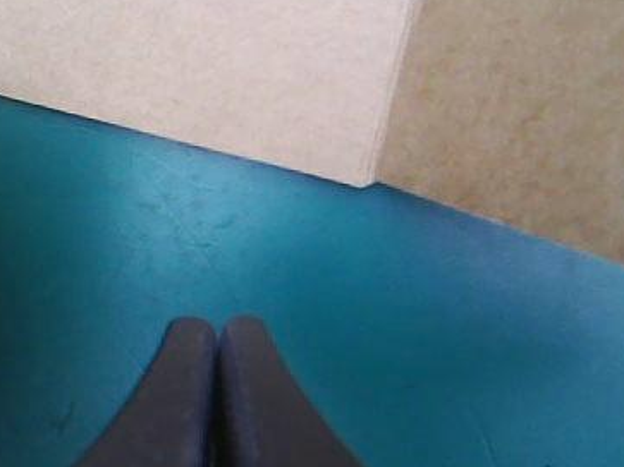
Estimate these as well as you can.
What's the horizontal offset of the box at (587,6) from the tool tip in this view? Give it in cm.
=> 5.6 cm to the right.
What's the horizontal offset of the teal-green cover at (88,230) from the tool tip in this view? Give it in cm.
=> 2.7 cm to the left.
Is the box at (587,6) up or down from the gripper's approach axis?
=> Up.
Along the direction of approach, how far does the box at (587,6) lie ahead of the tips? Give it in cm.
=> 2.5 cm.
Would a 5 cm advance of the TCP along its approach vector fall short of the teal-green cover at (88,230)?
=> Yes.
